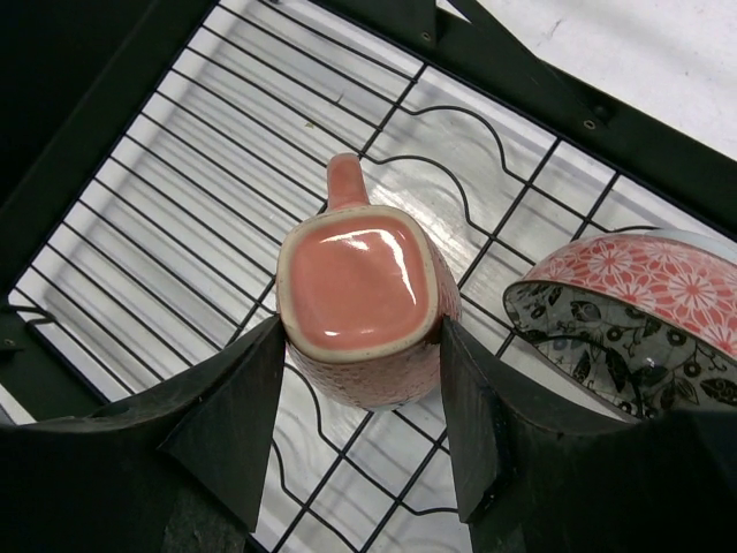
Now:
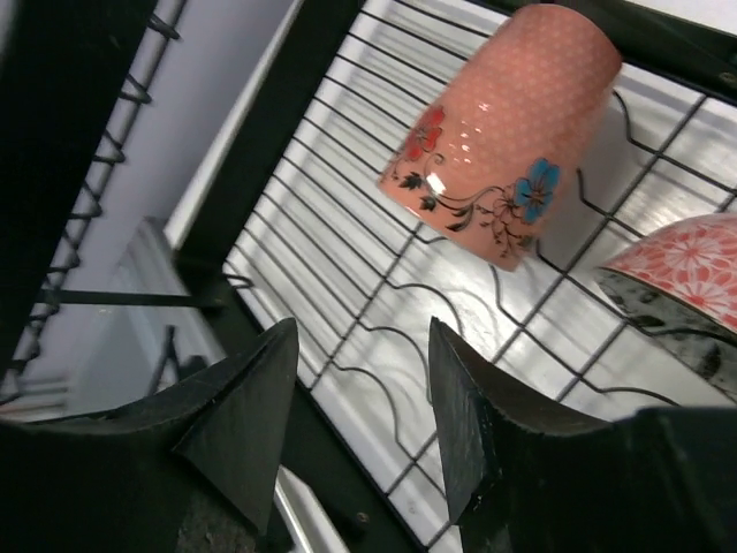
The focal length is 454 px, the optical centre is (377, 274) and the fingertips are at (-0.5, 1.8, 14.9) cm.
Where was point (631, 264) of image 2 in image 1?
[559, 274]
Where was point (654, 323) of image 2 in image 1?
[540, 336]
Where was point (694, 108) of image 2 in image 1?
[551, 151]
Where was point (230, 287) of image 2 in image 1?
[25, 323]
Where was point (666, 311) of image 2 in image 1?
[549, 324]
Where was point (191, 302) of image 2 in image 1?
out of view
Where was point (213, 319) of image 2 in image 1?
[4, 369]
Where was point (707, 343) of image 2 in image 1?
[580, 350]
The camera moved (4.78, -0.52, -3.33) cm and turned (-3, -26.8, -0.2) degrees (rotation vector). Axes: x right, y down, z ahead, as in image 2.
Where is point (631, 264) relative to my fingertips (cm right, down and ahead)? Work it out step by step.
In image 1: (559, 274)
Lens distortion: small
Corrected for the turn = (559, 274) rotated by (3, 26.8, 0.2) degrees = (894, 246)
Disparity in x = 894 - 631 = 263 px
Pixels from centre = 894 - 377 = 517 px
Depth = (focal length * move right - pixels from centre * move ahead) / disparity = (454 * 4.78 - 517 * (-3.33)) / 263 = (2170.12 - (-1721.61)) / 263 = 3891.73 / 263 = 14.8 cm
Right of the camera = (x - centre x) * depth / focal length = (631 - 377) * 14.8 / 454 = 8.3 cm
Down from the camera = (y - centre y) * depth / focal length = (264 - 274) * 14.8 / 454 = -0.3 cm
From the fingertips = (right, down, depth) - fingertips = (8.3, -0.3, 14.8) - (-0.5, 1.8, 14.9) = (8.8, -2.1, -0.1) cm
Between the fingers? no
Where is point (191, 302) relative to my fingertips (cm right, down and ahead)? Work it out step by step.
In image 1: out of view, so can't triangulate
Depth ≈ 33.6 cm
Right of the camera = (x - centre x) * depth / focal length = (191 - 377) * 33.6 / 454 = -13.8 cm
Down from the camera = (y - centre y) * depth / focal length = (302 - 274) * 33.6 / 454 = 2.1 cm
From the fingertips = (right, down, depth) - fingertips = (-13.8, 2.1, 33.6) - (-0.5, 1.8, 14.9) = (-13.3, 0.3, 18.7) cm
Between the fingers? no
